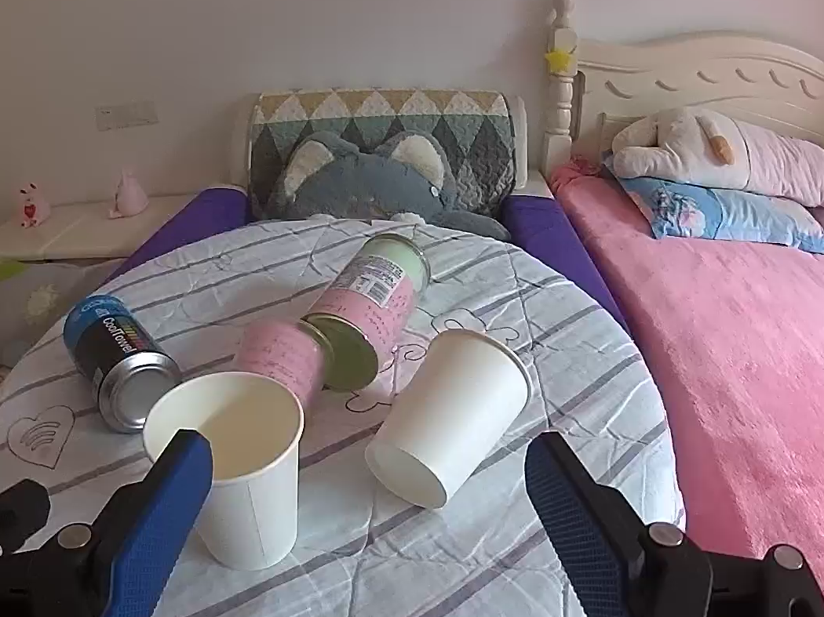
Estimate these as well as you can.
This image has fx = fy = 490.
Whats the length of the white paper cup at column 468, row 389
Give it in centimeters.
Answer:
Around 10.4 centimeters
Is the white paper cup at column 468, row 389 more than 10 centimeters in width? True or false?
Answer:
False
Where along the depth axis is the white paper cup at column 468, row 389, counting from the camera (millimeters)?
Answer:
Around 258 millimeters
